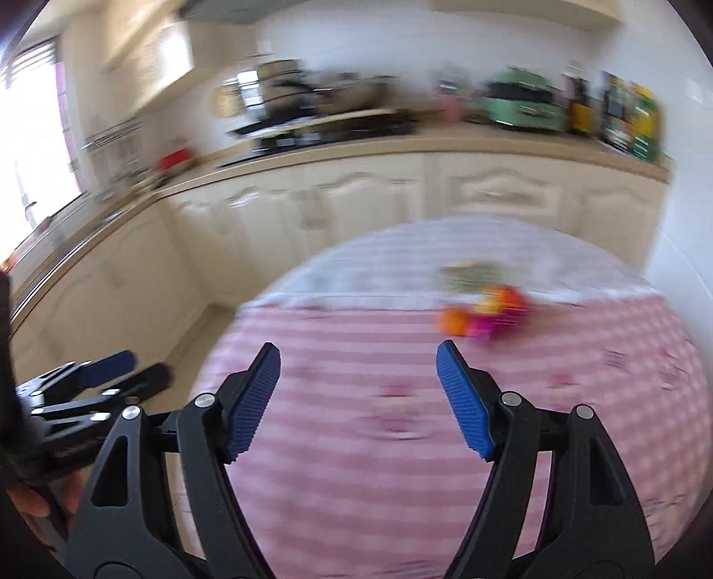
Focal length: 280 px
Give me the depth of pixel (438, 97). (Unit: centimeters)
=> 94.8
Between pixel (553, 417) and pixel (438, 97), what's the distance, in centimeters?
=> 122.0
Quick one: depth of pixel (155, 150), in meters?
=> 1.363
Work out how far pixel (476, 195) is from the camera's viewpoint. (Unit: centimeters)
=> 67.0
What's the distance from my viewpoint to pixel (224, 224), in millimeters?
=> 1013
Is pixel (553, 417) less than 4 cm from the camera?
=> No.
